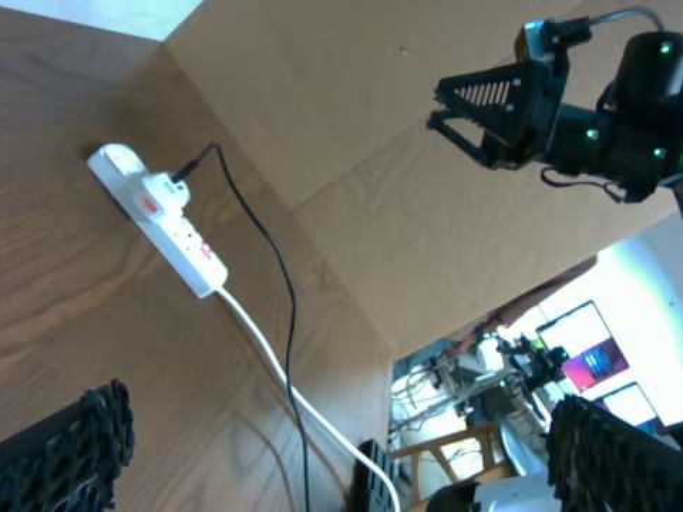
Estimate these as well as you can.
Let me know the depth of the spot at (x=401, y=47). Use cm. approx. 83.6 centimeters
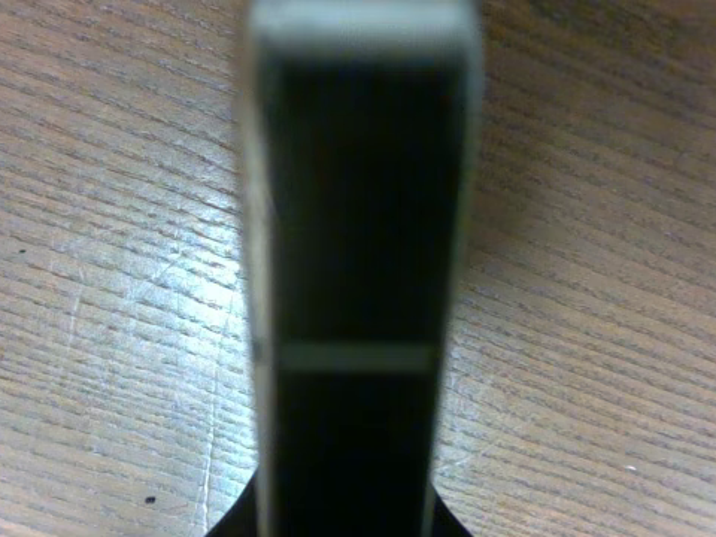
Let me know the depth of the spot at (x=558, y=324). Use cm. approx. 10.6 centimeters
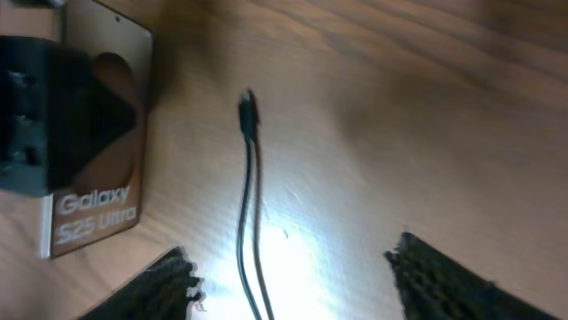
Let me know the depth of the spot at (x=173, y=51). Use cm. approx. 22.9 centimeters
